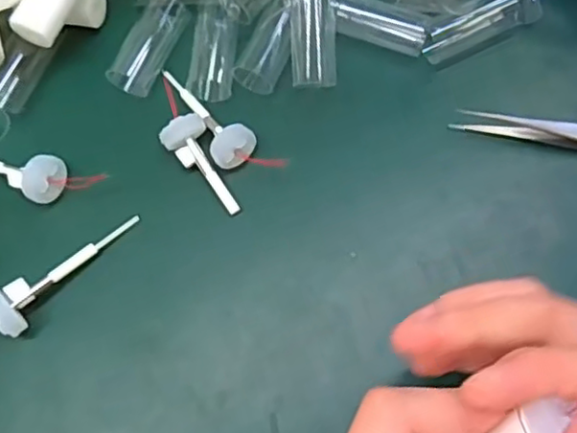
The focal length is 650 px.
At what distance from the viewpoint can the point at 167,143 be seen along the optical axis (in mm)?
298

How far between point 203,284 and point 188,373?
0.037 m

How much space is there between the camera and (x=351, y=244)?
0.290 metres

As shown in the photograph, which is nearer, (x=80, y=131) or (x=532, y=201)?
(x=532, y=201)

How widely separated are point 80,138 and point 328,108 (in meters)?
0.119

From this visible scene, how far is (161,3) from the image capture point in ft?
1.050

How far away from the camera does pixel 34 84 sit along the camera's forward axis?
1.073 feet

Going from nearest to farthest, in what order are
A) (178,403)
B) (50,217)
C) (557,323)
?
1. (557,323)
2. (178,403)
3. (50,217)

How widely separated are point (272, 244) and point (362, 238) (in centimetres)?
4.0

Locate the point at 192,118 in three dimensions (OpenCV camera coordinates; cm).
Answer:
(-4.4, -4.6, 30.1)

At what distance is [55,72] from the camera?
0.330 metres

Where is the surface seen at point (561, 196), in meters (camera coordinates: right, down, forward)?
(0.123, -0.009, 0.284)

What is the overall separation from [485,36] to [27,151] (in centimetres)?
23.1

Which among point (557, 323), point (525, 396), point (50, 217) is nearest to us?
point (525, 396)

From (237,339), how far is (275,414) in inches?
1.34

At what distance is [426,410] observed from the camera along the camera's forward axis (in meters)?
0.166

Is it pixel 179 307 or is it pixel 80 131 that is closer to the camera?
pixel 179 307

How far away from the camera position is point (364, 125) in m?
0.308

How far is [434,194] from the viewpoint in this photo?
29.1 centimetres

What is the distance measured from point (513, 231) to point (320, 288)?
89 mm

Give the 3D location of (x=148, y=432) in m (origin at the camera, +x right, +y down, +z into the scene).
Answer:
(-0.056, 0.086, 0.274)

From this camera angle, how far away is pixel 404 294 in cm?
28.0

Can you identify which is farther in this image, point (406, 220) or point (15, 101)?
point (15, 101)
